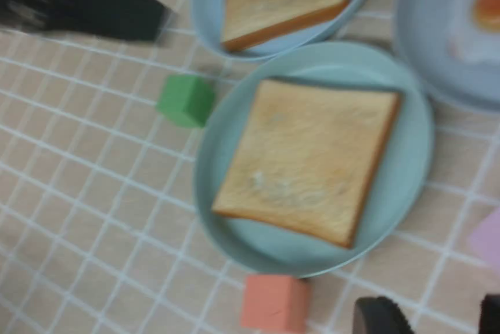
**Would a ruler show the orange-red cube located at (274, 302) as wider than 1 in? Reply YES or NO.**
YES

